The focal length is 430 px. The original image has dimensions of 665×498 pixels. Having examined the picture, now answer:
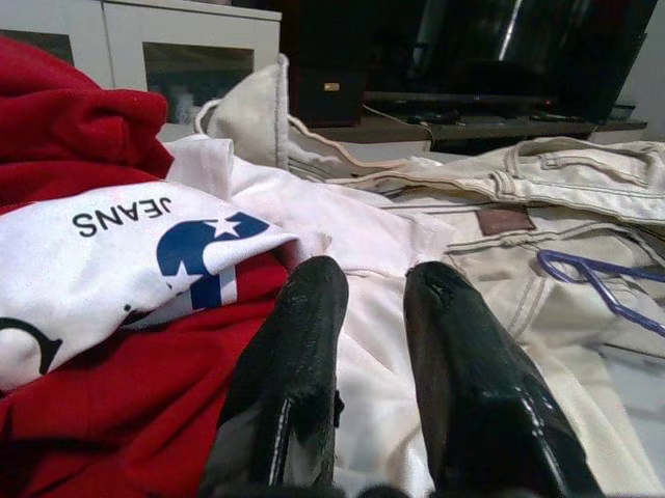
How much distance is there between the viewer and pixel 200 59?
976mm

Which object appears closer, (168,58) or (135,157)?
(135,157)

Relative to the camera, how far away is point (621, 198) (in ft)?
1.068

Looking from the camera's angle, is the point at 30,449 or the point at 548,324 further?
the point at 548,324

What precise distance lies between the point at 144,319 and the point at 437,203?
24.3cm

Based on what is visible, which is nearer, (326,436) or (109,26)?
(326,436)

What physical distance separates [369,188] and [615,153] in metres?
0.229

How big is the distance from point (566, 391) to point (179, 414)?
0.177m

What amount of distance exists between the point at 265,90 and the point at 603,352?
0.267 metres

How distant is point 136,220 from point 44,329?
47 mm

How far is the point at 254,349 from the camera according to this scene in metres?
0.069

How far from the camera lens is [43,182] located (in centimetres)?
14.8

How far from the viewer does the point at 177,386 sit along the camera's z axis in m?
0.128

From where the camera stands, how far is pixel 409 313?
0.311 feet

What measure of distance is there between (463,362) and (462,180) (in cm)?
28.1

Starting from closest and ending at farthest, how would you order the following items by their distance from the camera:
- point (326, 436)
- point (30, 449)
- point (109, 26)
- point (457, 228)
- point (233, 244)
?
point (326, 436)
point (30, 449)
point (233, 244)
point (457, 228)
point (109, 26)

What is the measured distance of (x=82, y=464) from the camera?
11.8 cm

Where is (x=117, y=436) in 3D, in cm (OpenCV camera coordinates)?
(-6.0, 5.2, 11.9)

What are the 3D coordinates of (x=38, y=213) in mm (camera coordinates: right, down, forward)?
(-92, -12, 133)

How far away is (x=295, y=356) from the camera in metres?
0.065

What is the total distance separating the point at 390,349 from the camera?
19.6cm

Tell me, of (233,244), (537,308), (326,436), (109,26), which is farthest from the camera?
(109,26)

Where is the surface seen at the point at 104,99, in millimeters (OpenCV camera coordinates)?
(-83, -55, 155)
